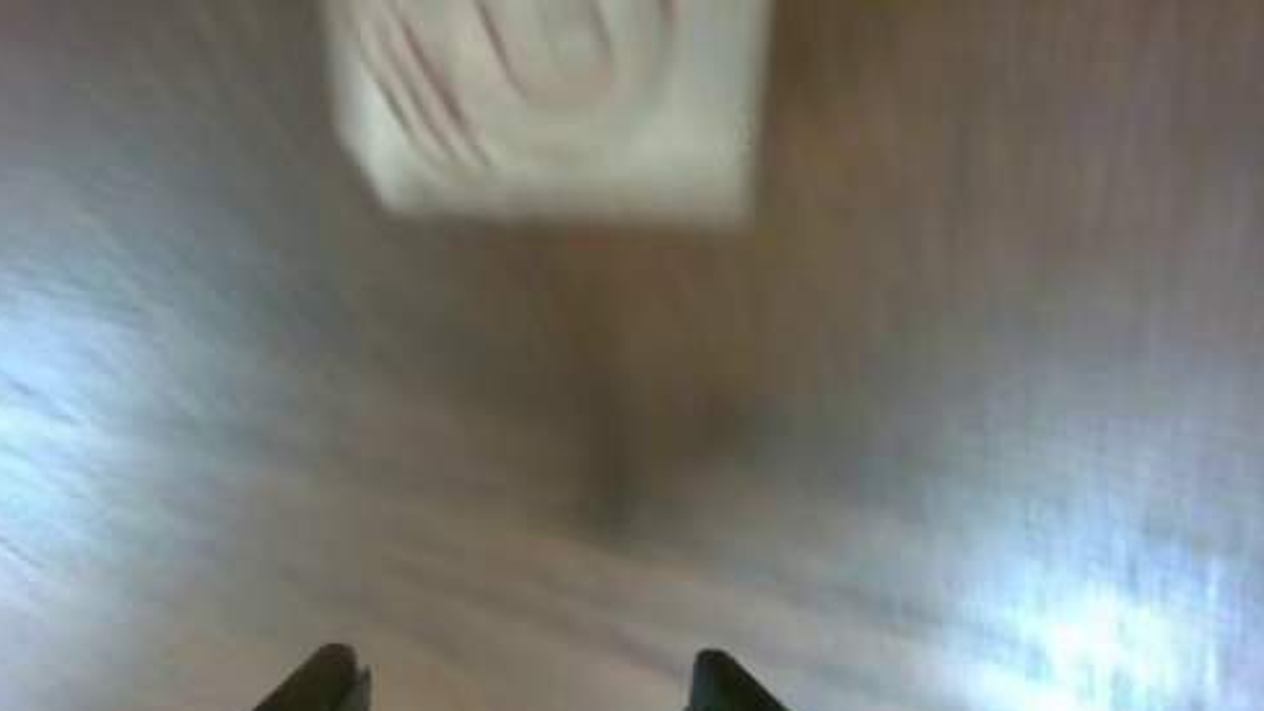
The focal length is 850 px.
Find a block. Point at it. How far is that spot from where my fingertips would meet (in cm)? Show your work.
Where the fingertips would meet: pixel (517, 691), depth ~ 9.5 cm
Block: pixel (554, 37), depth ~ 8.8 cm
Forward = object depth - fingertip depth = 8.8 - 9.5 = -0.7 cm
Right of the fingertips ~ 0.4 cm
Down from the fingertips ~ -7.1 cm
Total distance = sqrt(forward**2 + right**2 + down**2) = sqrt((-0.7)**2 + 0.4**2 + (-7.1)**2) = 7.1 cm
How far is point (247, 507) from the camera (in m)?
0.121
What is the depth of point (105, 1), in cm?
9.5
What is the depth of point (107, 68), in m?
0.099
